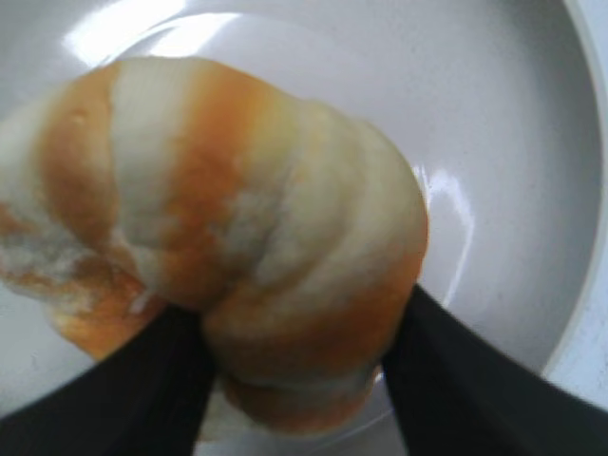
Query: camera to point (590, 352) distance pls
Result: 18.3 centimeters
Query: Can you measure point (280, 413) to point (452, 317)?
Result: 4.6 centimeters
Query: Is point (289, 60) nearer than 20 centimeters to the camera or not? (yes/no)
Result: yes
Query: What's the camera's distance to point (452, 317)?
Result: 9.4 centimeters
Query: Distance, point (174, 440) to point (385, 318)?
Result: 4.6 centimeters
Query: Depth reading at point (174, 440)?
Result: 8.3 centimeters
